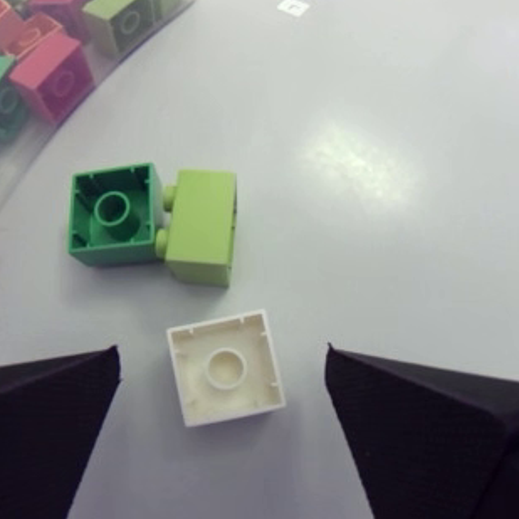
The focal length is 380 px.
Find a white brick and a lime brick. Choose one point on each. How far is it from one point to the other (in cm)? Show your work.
White brick: at (224, 370), depth ≈ 11.5 cm
Lime brick: at (202, 225), depth ≈ 11.6 cm
Gap in the image plane ≈ 4.5 cm
Depth gap = 11.6 − 11.5 = 0.1 cm
Straight-line distance = √(gap in the image plane² + depth gap²) = √(4.5² + 0.1²) = 4.5 cm
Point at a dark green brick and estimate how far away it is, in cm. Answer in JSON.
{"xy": [113, 219], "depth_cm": 14.1}
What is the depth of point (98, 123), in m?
0.17
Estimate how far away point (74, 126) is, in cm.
16.7
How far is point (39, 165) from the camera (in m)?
0.16
